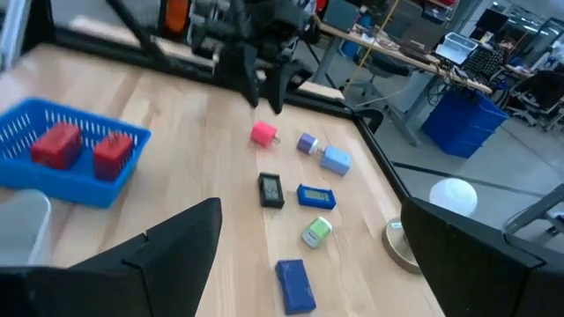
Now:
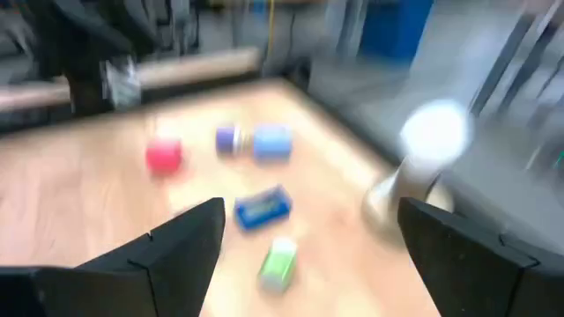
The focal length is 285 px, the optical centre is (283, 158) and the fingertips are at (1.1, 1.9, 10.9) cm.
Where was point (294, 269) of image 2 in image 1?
[324, 240]
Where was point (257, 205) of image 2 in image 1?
[312, 193]
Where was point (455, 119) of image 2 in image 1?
[472, 191]
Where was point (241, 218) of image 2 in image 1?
[298, 197]
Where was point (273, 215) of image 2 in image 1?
[320, 206]
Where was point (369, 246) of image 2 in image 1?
[378, 255]
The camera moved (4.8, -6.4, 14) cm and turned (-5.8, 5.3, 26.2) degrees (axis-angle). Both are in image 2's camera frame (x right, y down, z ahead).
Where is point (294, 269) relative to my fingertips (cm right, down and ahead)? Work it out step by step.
In image 1: (324, 240)
Lens distortion: small
Corrected for the turn = (324, 240) rotated by (5.8, -5.3, -26.2) degrees = (322, 190)
Parallax in y = 190 - 269 = -79 px
Pixels from centre = 190 - 158 = 32 px
Depth = (focal length * move down - pixels from centre * move ahead) / parallax = (285 * (-6.4) - 32 * 14) / (-79) = (-1824 - 448) / (-79) = -2272 / (-79) = 28.8 cm
Right of the camera = (x - centre x) * depth / focal length = (294 - 283) * 28.8 / 285 = 1.1 cm
Down from the camera = (y - centre y) * depth / focal length = (269 - 158) * 28.8 / 285 = 11.2 cm
Offset = (right, down, depth) - fingertips = (1.1, 11.2, 28.8) - (1.1, 1.9, 10.9) = (0.0, 9.3, 17.9) cm
Between the fingers? no
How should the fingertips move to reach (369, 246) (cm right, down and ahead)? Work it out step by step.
In image 1: (378, 255)
Lens distortion: small
Corrected for the turn = (378, 255) rotated by (5.8, -5.3, -26.2) degrees = (373, 179)
Parallax in y = 179 - 246 = -67 px
Pixels from centre = 179 - 158 = 21 px
Depth = (focal length * move down - pixels from centre * move ahead) / parallax = (285 * (-6.4) - 21 * 14) / (-67) = (-1824 - 294) / (-67) = -2118 / (-67) = 31.6 cm
Right of the camera = (x - centre x) * depth / focal length = (369 - 283) * 31.6 / 285 = 9.5 cm
Down from the camera = (y - centre y) * depth / focal length = (246 - 158) * 31.6 / 285 = 9.8 cm
Offset = (right, down, depth) - fingertips = (9.5, 9.8, 31.6) - (1.1, 1.9, 10.9) = (8.4, 7.9, 20.7) cm
Between the fingers? no
